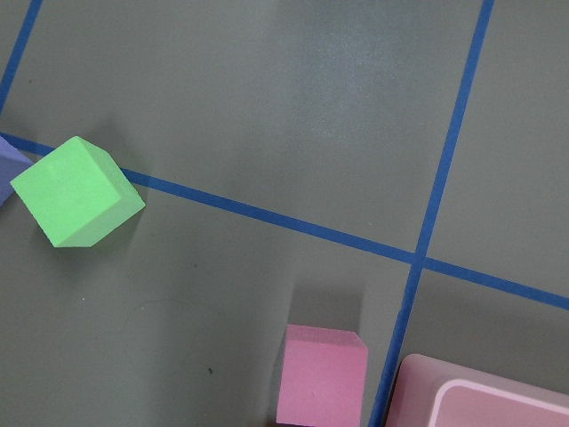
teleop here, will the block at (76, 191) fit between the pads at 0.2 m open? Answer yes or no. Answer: yes
